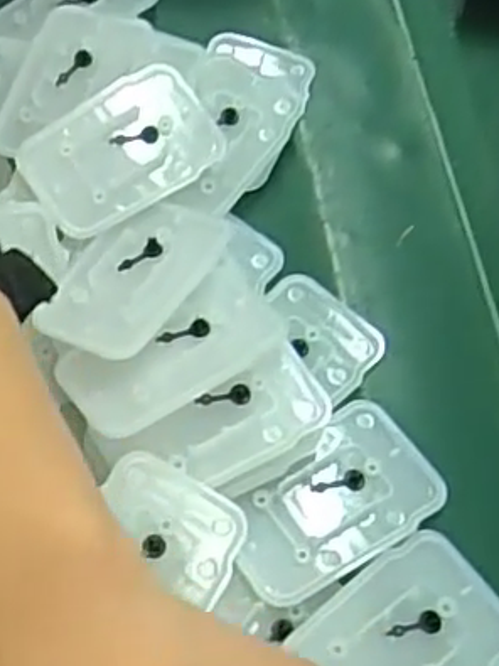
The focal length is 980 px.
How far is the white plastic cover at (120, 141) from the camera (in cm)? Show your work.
Edges: (42, 207), (200, 101)
True size ≈ 6.7 cm
Apparent size = √((200 - 42)² + (207 - 101)²) = 190 px
Depth = focal length × true size / apparent size = 980 × 6.7 / 190 = 34.6 cm
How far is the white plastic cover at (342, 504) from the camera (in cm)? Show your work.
Edges: (242, 574), (412, 443)
True size ≈ 6.6 cm
Apparent size = √((412 - 242)² + (574 - 443)²) = 215 px
Depth = focal length × true size / apparent size = 980 × 6.6 / 215 = 30.1 cm
